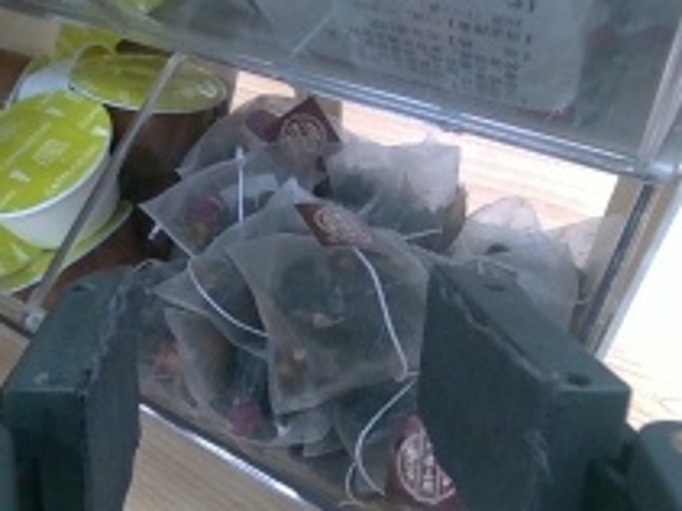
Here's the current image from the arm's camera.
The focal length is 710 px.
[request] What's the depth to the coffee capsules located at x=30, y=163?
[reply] about 20.1 centimetres
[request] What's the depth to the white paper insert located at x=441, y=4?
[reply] about 12.7 centimetres
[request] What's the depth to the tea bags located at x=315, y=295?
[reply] about 17.6 centimetres
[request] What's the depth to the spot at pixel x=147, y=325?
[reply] about 20.7 centimetres
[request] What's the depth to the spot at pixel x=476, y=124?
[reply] about 15.6 centimetres
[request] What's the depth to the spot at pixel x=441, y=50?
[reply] about 13.8 centimetres
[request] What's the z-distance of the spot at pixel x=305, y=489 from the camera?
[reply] about 15.7 centimetres
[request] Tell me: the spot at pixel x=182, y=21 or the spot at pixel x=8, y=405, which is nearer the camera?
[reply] the spot at pixel x=8, y=405
